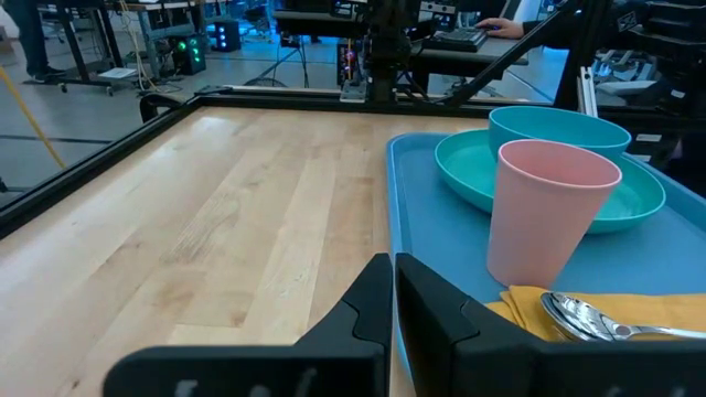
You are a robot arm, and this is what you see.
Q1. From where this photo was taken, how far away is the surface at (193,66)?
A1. Roughly 409.3 centimetres from the viewpoint.

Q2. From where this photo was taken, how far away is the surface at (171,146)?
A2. Roughly 53.5 centimetres from the viewpoint.

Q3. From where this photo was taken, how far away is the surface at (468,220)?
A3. Roughly 39.3 centimetres from the viewpoint.

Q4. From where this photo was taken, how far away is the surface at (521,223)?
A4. Roughly 27.3 centimetres from the viewpoint.

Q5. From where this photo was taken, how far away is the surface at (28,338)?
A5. Roughly 24.6 centimetres from the viewpoint.

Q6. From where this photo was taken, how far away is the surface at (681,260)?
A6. Roughly 34.1 centimetres from the viewpoint.

